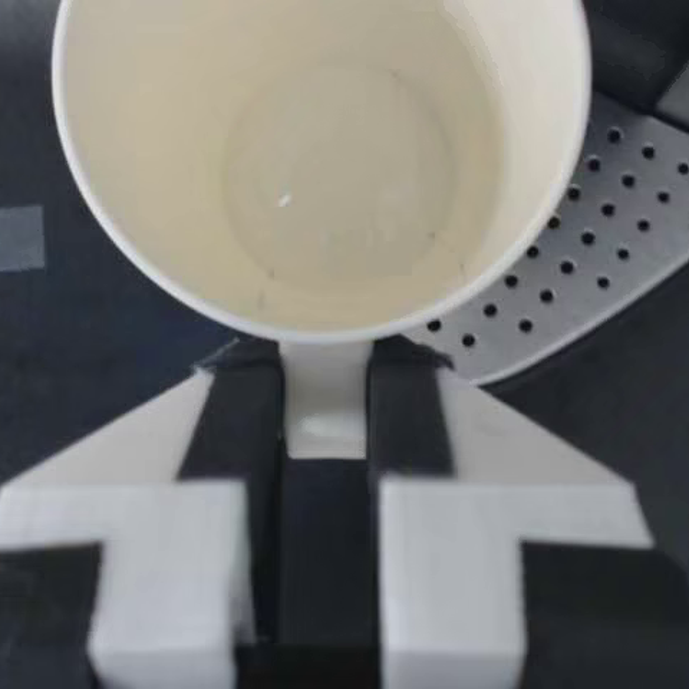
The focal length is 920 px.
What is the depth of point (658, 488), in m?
0.248
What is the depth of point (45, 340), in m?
0.265
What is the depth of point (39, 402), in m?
0.264
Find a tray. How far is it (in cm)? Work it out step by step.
Location: (643, 216)
Endpoints: (493, 381), (688, 135)
Apparent size = sqrt((688 - 493)**2 + (381 - 135)**2) = 314 px
True size ~ 7.6 cm
Distance from the camera = focal length * true size / apparent size = 920 * 7.6 / 314 = 22.3 cm
